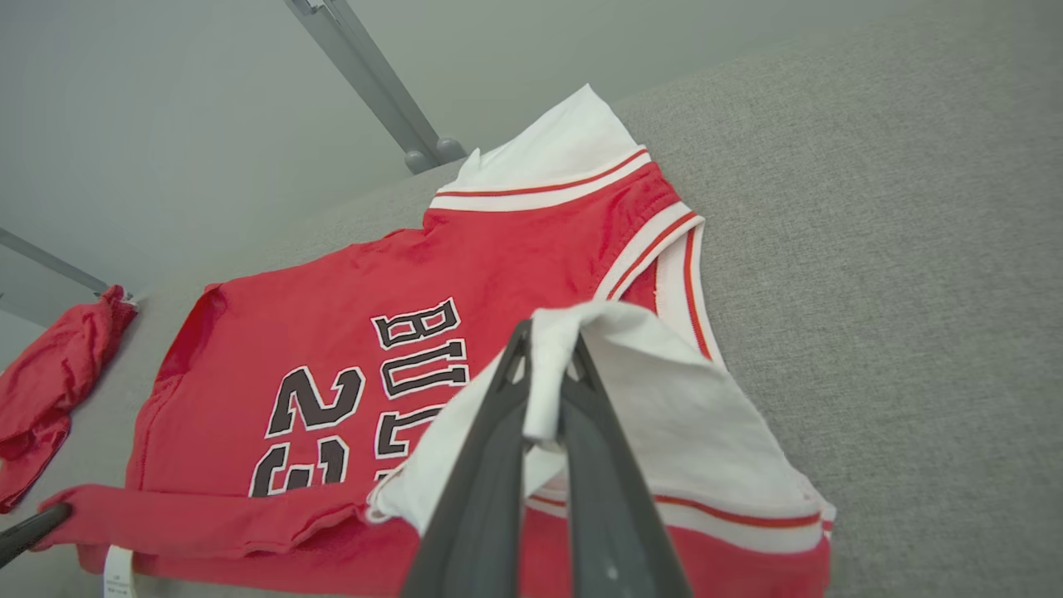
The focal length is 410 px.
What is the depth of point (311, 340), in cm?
29.6
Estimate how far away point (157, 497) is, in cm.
24.1
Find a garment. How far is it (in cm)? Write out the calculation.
Pixel: (562, 227)
Endpoints: (135, 561), (663, 178)
Size in pixels = √((663 − 135)² + (561 − 178)²) = 652 px
True size ≈ 39.6 cm
Distance = focal length × true size ÷ size in pixels = 410 × 39.6 ÷ 652 = 24.9 cm
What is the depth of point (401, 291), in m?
0.28
